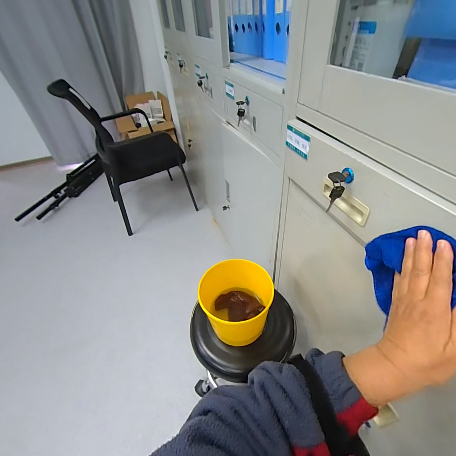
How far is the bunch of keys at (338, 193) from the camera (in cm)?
38.0
